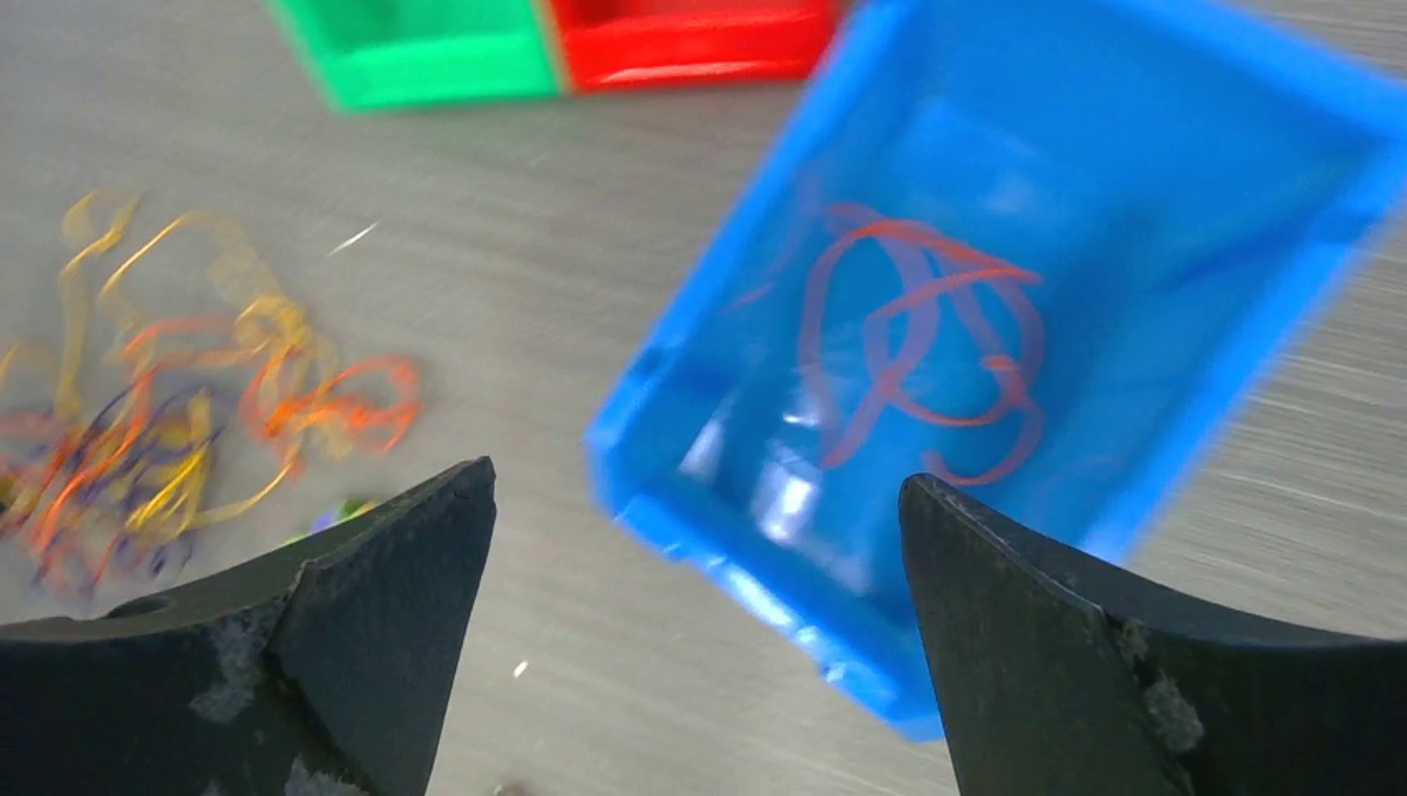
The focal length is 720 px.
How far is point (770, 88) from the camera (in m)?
0.333
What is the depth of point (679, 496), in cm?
30.6
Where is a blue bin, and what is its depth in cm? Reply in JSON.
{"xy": [1072, 189], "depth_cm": 29.8}
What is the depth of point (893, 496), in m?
0.314
